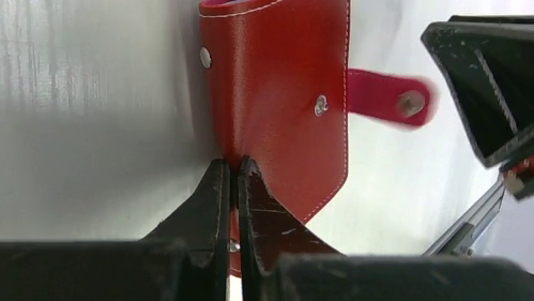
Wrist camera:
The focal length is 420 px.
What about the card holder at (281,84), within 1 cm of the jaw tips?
No.
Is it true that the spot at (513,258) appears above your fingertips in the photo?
No.
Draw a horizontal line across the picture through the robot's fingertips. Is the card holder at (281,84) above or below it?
Above.
